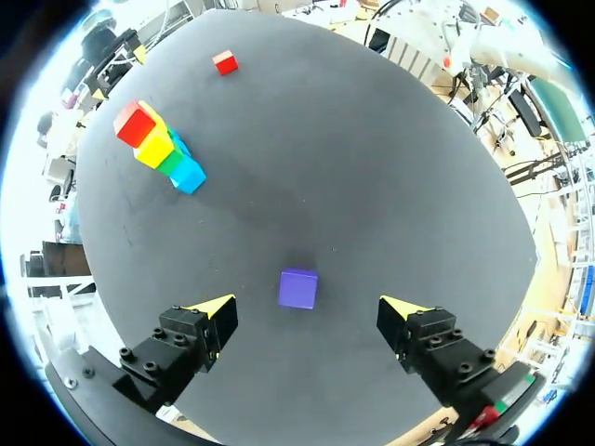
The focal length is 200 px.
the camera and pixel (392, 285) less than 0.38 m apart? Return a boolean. True
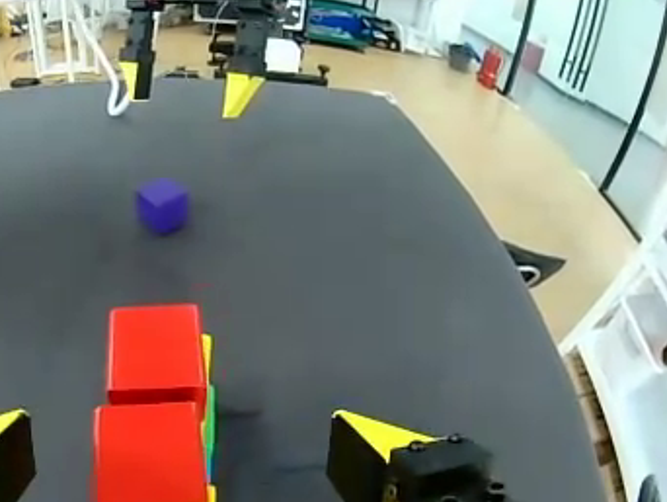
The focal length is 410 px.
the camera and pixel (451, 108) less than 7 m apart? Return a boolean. True
